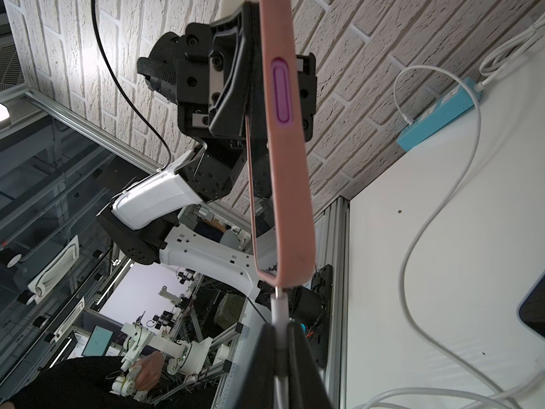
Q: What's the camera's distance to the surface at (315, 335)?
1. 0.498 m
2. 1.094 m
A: 1
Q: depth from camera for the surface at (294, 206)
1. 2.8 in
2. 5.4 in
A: 1
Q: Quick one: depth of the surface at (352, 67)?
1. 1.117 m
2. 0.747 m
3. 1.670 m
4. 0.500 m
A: 4
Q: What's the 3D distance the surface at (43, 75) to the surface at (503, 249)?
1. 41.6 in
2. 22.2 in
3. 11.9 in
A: 1
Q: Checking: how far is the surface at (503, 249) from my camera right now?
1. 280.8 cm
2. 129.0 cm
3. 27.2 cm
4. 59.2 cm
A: 3
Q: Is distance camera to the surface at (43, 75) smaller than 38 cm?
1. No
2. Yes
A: 1
